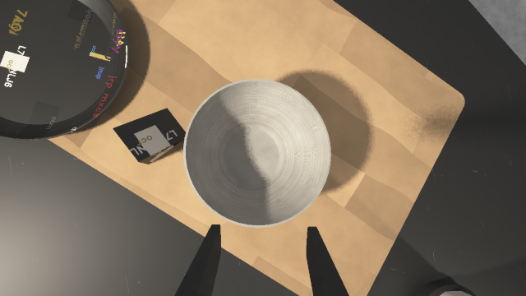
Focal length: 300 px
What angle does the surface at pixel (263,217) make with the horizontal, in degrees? 65 deg
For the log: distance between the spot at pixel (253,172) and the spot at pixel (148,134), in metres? 0.12 m
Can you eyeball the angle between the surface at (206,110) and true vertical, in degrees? 22 deg
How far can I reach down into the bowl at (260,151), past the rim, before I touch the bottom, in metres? 0.06 m
